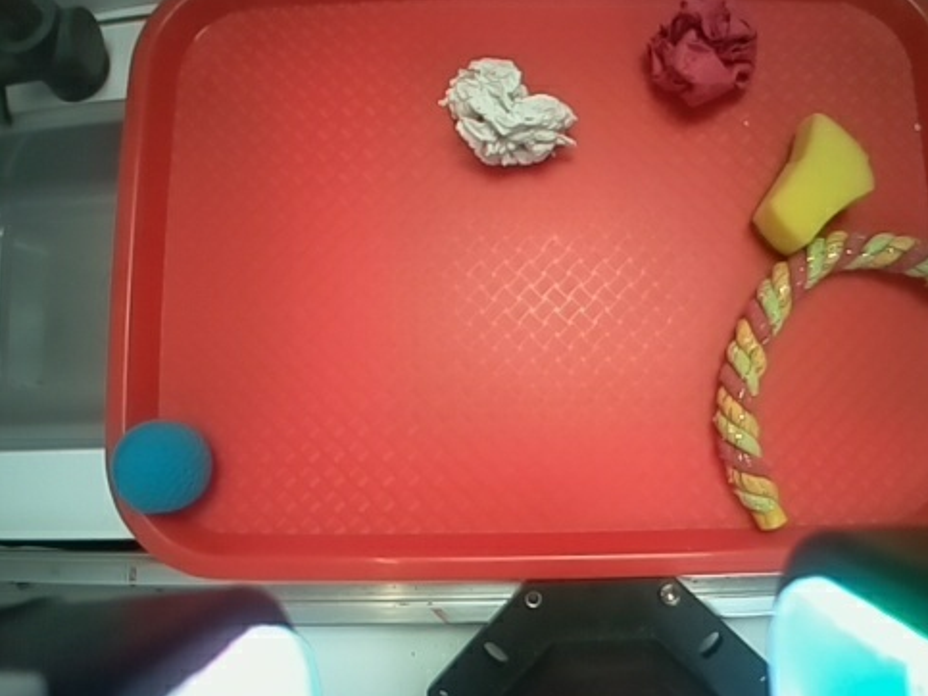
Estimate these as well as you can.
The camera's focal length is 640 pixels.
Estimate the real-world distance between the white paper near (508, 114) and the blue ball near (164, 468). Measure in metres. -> ~0.217 metres
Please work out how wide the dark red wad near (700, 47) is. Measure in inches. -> ~1.9 inches
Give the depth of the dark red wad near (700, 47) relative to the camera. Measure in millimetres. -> ~274 millimetres
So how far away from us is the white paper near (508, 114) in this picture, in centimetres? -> ~28.5 centimetres
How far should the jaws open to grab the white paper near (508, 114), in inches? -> ~1.5 inches
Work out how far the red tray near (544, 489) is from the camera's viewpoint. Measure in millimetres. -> ~287 millimetres
